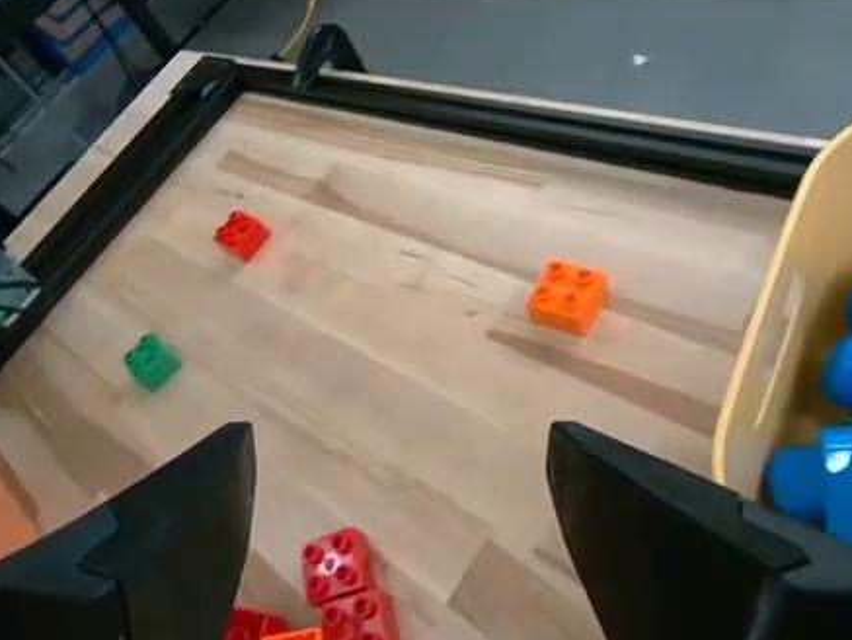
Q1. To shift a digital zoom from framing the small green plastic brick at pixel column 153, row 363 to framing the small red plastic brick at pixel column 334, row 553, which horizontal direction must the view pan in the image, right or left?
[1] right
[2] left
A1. [1] right

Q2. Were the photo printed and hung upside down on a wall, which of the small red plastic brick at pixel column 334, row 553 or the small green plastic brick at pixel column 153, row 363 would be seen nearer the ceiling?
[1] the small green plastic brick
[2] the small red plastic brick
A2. [2] the small red plastic brick

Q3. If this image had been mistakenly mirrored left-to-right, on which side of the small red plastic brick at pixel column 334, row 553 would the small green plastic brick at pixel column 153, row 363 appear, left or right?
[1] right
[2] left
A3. [1] right

